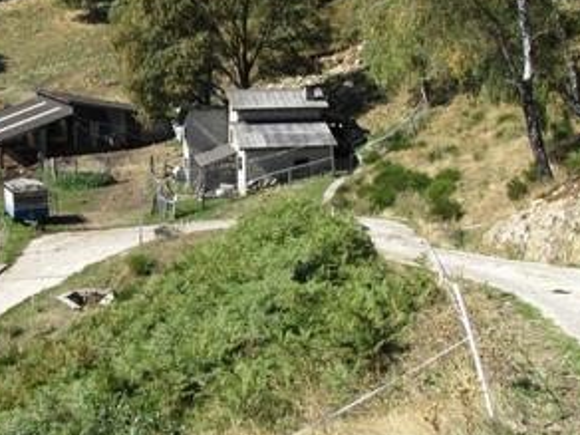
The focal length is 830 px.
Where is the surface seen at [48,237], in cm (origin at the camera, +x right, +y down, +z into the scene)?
(-1269, 106, 4288)

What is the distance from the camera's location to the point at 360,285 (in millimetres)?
17391

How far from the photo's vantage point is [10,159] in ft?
200

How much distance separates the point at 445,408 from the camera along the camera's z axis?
10274 mm

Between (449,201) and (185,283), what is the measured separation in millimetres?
12748

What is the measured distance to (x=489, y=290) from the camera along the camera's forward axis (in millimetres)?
17587

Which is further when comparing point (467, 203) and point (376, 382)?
point (467, 203)

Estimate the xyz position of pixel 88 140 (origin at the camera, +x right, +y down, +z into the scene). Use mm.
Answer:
(-16018, -6145, 64711)

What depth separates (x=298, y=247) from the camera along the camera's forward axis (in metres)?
20.2

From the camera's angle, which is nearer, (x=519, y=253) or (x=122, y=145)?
(x=519, y=253)

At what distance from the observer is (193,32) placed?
60030mm

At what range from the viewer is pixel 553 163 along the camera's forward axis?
97.3 ft

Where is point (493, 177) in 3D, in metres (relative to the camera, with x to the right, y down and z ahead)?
(7.53, -1.53, 32.23)

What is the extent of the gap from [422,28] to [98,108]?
4109cm

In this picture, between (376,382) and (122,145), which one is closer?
(376,382)

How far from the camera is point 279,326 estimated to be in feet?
53.3

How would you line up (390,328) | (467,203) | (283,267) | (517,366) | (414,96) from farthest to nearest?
(414,96)
(467,203)
(283,267)
(390,328)
(517,366)

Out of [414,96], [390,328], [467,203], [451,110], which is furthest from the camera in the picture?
[414,96]

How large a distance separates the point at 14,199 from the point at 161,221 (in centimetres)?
841

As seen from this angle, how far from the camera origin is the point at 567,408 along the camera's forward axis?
10.7 metres

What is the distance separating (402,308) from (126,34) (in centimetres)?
4825

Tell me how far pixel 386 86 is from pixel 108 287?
89.7 ft

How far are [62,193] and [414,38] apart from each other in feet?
92.2
